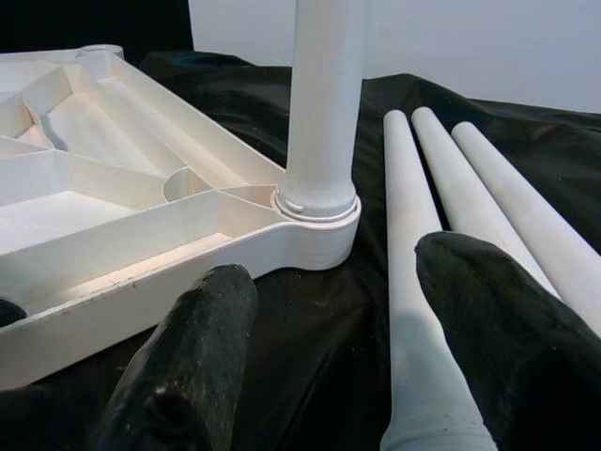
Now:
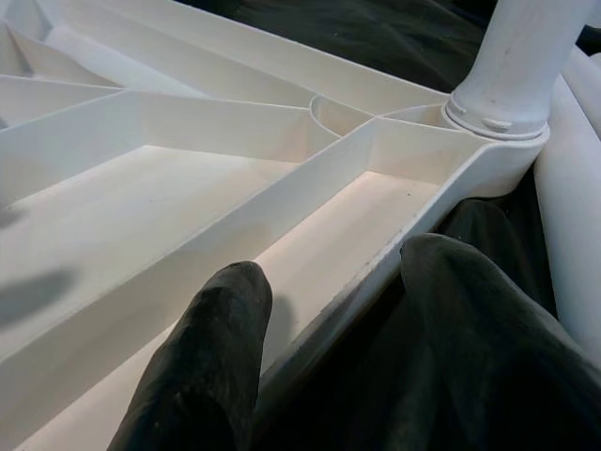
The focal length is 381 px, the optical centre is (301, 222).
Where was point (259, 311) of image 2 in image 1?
on the gripper
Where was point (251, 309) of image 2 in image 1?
on the gripper
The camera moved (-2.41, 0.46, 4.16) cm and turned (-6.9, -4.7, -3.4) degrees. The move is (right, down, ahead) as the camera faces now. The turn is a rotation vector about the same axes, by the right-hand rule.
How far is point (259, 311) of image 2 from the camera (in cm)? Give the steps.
Same point in image 1: it moves with the camera, so can't triangulate
Estimated depth ≈ 8.5 cm
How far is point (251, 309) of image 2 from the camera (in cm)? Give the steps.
Same point in image 1: it moves with the camera, so can't triangulate
Estimated depth ≈ 8.1 cm
